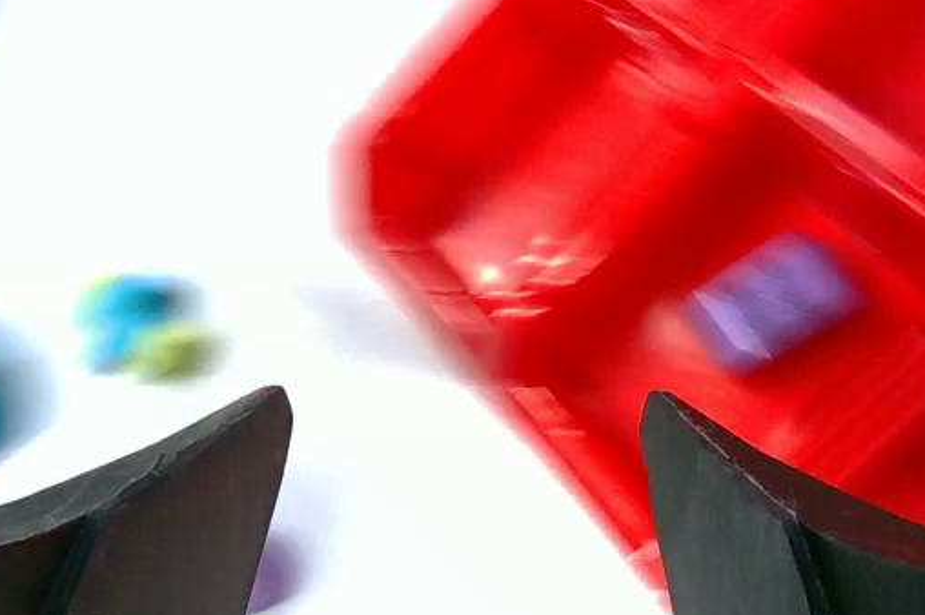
Input: Which direction in the camera image, left or right, would you advise sending the gripper so it ends up farther from the purple brick at (787, 292)? Answer in JSON.
Output: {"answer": "left"}
Input: Which side of the purple brick at (787, 292) do I put my fingers on to slide it closer to the gripper, left or right, in the camera view? Answer in JSON.
Output: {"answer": "right"}
